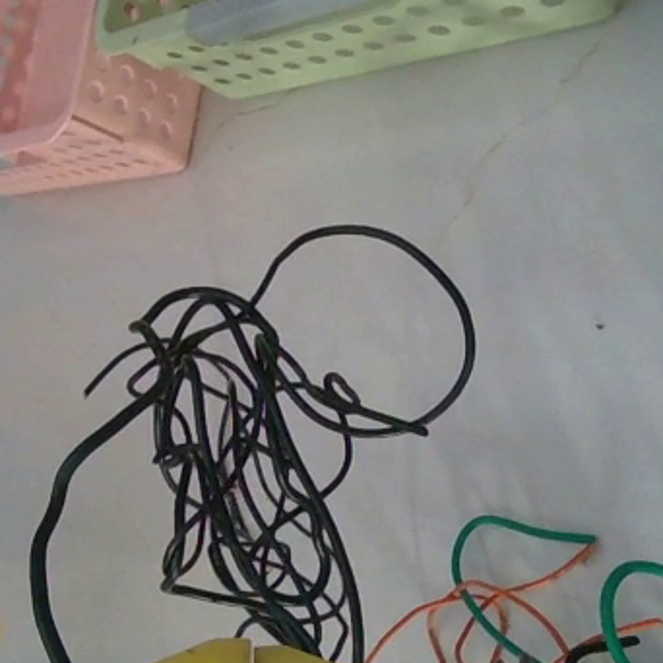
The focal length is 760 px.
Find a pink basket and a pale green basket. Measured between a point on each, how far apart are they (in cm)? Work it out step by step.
Pink basket: pixel (12, 105), depth ≈ 53.3 cm
Pale green basket: pixel (249, 16), depth ≈ 27.6 cm
Difference across the image ≈ 18.0 cm
Depth difference = 53.3 − 27.6 = 25.7 cm
Total distance = √(difference across the image² + depth difference²) = √(18.0² + 25.7²) = 31.4 cm
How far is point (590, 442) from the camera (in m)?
0.254
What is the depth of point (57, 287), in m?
0.483
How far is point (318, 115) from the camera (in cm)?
35.4
